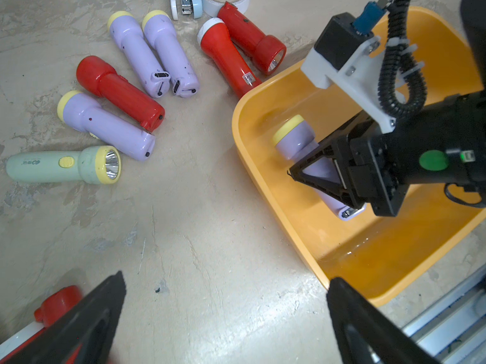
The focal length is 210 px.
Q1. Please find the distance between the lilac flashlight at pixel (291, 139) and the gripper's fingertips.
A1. My estimate: 19.1 centimetres.

